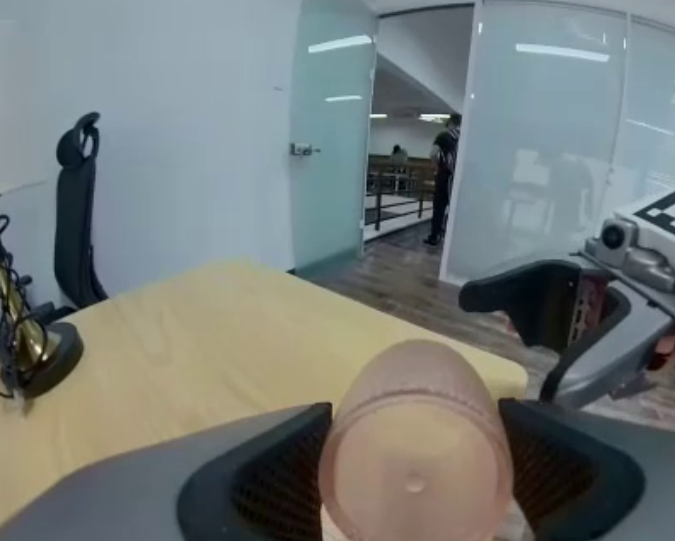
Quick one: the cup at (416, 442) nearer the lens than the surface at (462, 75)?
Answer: yes
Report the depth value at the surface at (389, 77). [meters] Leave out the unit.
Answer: 2.62
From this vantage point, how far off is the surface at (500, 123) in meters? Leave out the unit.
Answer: 1.39
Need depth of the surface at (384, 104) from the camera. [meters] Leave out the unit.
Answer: 3.44
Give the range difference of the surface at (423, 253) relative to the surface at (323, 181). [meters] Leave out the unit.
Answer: 0.73
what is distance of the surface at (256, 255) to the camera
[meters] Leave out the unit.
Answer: 1.74
